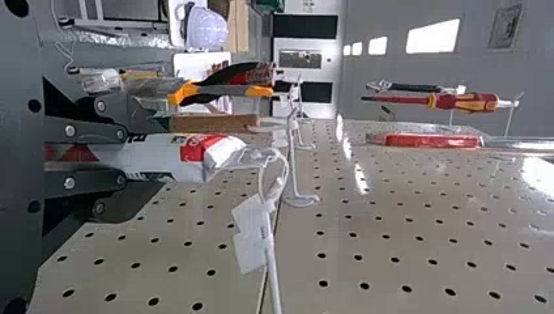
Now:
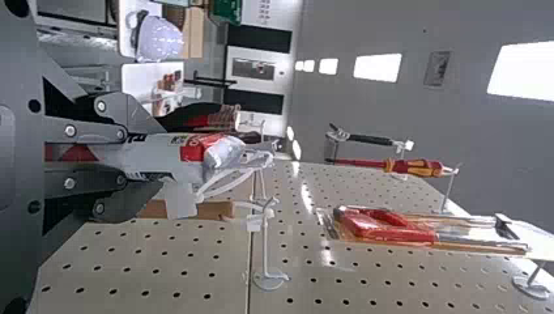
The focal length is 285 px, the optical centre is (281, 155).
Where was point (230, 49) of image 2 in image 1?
[276, 40]
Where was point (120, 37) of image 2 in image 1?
[171, 29]
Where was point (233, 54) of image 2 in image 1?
[279, 45]
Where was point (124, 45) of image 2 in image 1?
[175, 36]
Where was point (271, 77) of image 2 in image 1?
[318, 66]
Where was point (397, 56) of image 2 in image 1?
[455, 22]
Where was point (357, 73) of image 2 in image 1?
[409, 49]
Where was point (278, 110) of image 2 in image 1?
[328, 98]
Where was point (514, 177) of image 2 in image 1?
out of view
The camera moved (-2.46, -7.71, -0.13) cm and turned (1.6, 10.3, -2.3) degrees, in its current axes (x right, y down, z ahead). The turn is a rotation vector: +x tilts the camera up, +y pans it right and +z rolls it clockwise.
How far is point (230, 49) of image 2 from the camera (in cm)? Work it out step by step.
In image 1: (276, 40)
Lens distortion: small
With the camera's turn undone = (276, 40) rotated by (-1.6, -10.3, 2.3) degrees = (229, 46)
Parallax in y = 46 - 49 = -3 px, too small to triangulate
Estimated depth: about 838.5 cm
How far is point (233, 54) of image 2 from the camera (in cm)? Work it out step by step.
In image 1: (279, 45)
Lens distortion: small
With the camera's turn undone = (279, 45) rotated by (-1.6, -10.3, 2.3) degrees = (232, 51)
Parallax in y = 51 - 54 = -3 px, too small to triangulate
Estimated depth: about 838.9 cm
